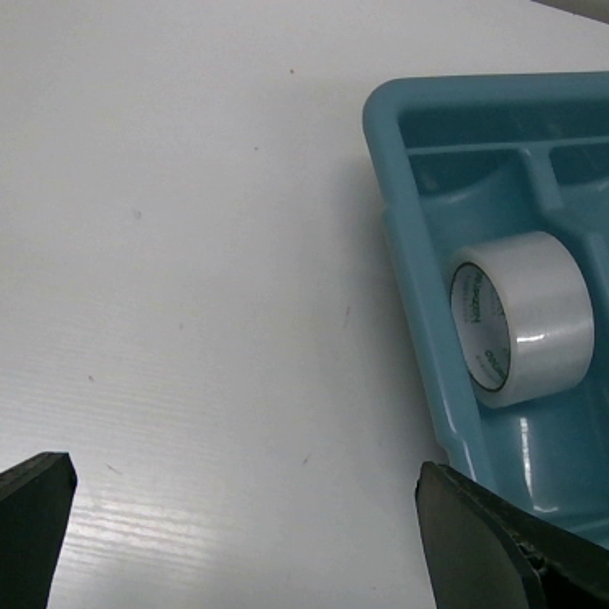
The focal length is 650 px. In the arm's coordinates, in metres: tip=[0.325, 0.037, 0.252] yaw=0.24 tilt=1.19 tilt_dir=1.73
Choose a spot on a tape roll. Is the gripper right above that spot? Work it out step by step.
Tape roll: pixel (522, 312)
Where the gripper would land: (177, 548)
Offset right in the image ≈ 0.172 m
Offset up in the image ≈ 0.119 m
Image right, in the arm's axes = (cos(yaw), sin(yaw)) = (cos(0.24), sin(0.24)) = (0.971, 0.238)
Image up, in the arm's axes = (-sin(yaw), cos(yaw)) = (-0.238, 0.971)
Move = offset right × image right + offset up × image up = 0.172 × (0.971, 0.238) + 0.119 × (-0.238, 0.971) = (0.139, 0.156) m
Target = tip + move = (0.325, 0.037) + (0.139, 0.156) = (0.464, 0.193) m
Distance to move = √(0.139² + 0.156²) = 0.209 m
Lined up (within 0.02 m)? 0.209 ≥ 0.02, so no
